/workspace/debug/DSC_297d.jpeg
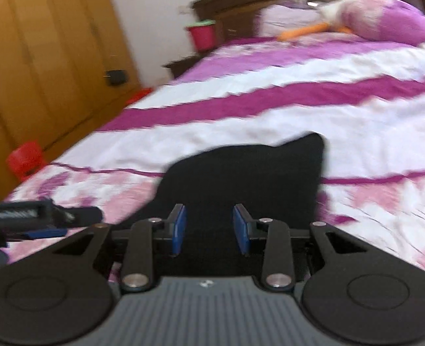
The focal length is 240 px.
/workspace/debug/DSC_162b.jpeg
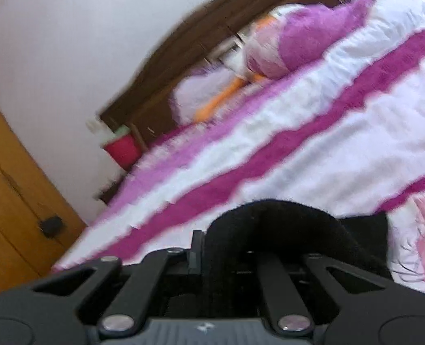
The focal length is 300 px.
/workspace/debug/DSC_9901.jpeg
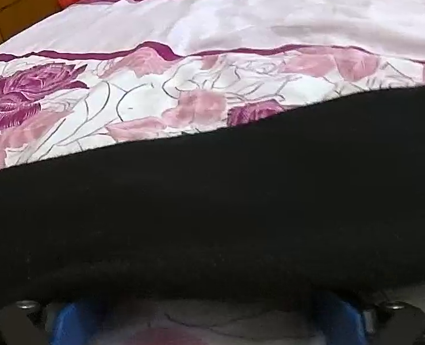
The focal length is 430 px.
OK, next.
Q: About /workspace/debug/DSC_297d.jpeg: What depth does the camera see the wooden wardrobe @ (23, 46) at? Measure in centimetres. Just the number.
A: 132.3
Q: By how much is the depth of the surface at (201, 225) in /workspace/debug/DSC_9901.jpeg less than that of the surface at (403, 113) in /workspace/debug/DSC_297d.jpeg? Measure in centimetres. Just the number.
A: 15.7
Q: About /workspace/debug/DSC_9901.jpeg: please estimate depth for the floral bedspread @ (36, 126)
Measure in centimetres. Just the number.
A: 27.1
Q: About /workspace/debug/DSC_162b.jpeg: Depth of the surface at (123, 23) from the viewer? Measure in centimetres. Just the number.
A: 197.8
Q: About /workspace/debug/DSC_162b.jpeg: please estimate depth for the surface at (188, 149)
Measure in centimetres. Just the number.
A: 122.9
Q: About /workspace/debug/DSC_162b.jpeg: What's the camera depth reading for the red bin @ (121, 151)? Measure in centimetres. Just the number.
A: 213.2
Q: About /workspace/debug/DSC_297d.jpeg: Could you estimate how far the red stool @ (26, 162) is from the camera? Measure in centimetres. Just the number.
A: 136.8
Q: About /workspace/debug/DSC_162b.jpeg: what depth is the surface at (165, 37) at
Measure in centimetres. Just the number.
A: 194.1
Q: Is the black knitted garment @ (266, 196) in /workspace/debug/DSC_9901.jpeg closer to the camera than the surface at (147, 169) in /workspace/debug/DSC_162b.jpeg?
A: Yep
